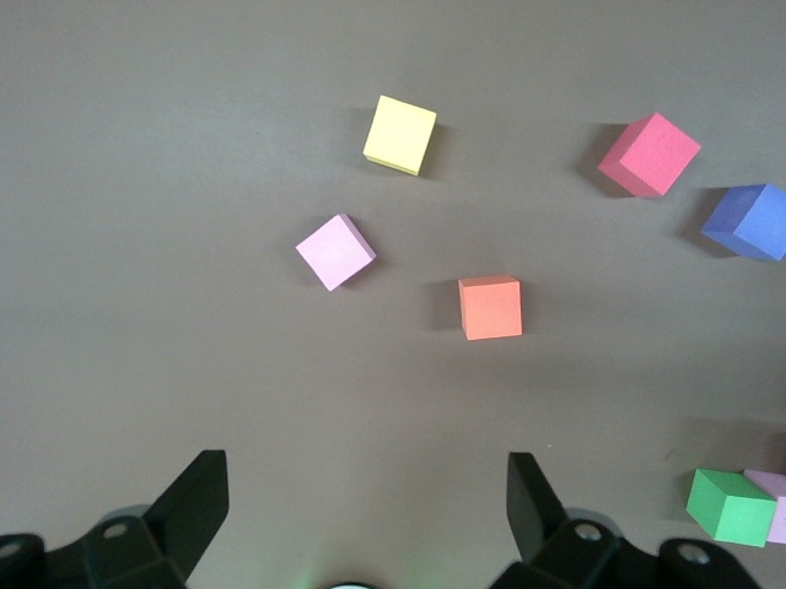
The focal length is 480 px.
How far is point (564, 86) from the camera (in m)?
0.535
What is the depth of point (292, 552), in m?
0.658
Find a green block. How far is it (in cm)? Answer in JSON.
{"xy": [735, 512], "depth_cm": 55.9}
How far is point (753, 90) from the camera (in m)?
0.530
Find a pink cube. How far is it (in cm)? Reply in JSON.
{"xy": [651, 153], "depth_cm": 48.7}
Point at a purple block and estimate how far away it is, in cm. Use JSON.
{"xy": [759, 477], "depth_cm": 59.6}
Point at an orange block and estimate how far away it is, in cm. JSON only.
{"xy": [489, 297], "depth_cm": 51.8}
